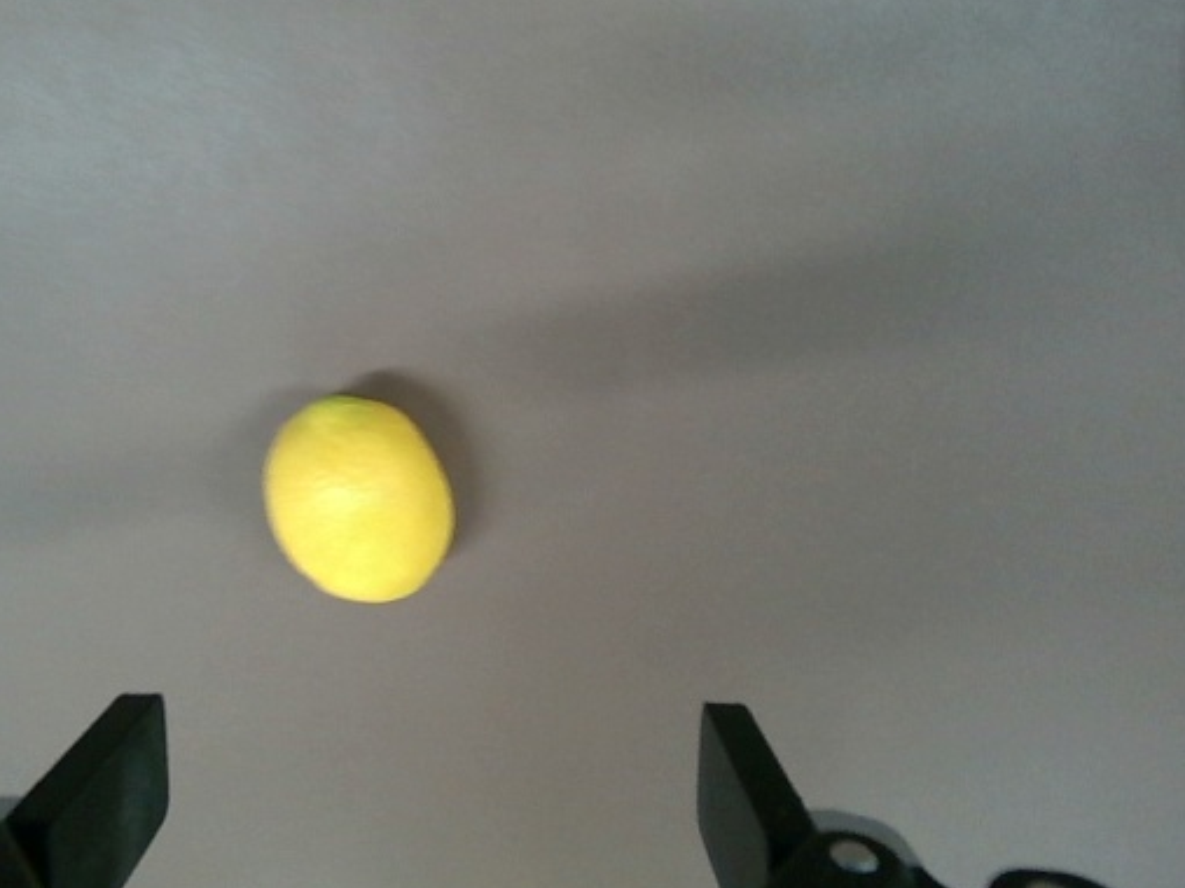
Q1. Depth of the lemon at x=356, y=482 from the viewer?
A1. It's 334 mm away.

Q2. I need the width of the lemon at x=356, y=482.
A2. Approximately 72 mm.

